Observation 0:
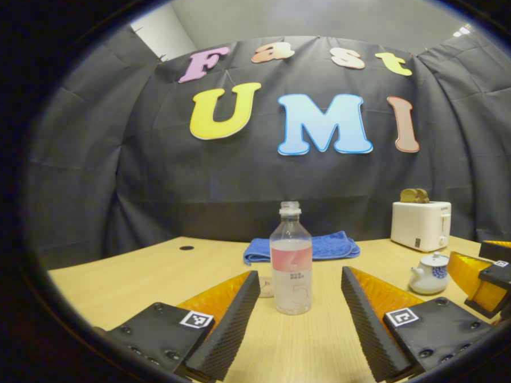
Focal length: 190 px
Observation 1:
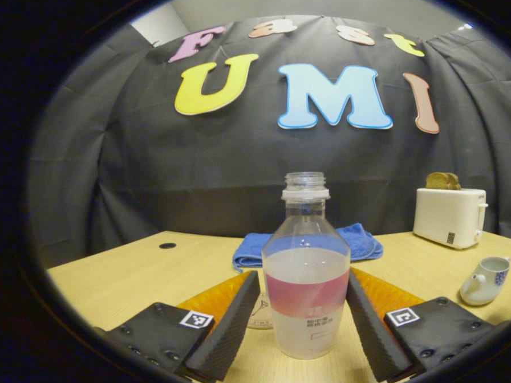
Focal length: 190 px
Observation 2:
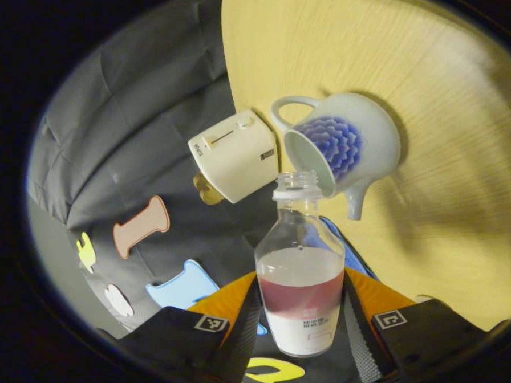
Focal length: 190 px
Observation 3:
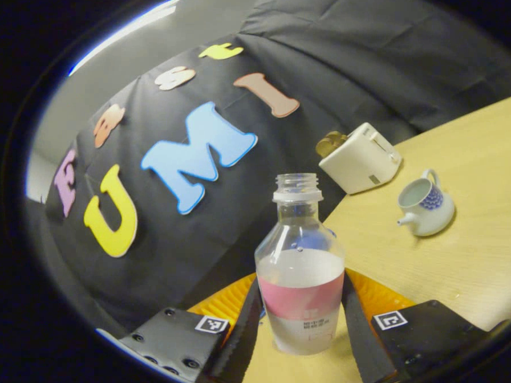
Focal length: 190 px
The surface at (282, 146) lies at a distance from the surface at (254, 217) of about 29.6 cm.
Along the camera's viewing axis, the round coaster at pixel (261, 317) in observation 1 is 20.1 cm out.
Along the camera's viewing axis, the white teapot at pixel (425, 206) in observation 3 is 15.3 cm out.
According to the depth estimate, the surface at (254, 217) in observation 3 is 59.0 cm from the camera.
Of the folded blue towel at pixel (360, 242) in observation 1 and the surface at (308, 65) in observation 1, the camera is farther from the surface at (308, 65) in observation 1.
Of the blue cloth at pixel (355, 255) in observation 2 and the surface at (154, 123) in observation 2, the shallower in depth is the blue cloth at pixel (355, 255) in observation 2.
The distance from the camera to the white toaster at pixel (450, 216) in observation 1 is 24.9 cm.
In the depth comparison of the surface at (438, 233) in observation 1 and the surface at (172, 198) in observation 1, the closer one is the surface at (438, 233) in observation 1.
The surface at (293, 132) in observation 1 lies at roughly 52.5 cm from the camera.
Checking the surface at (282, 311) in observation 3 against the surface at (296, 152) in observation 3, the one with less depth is the surface at (282, 311) in observation 3.
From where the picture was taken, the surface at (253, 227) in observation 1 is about 58.0 cm away.
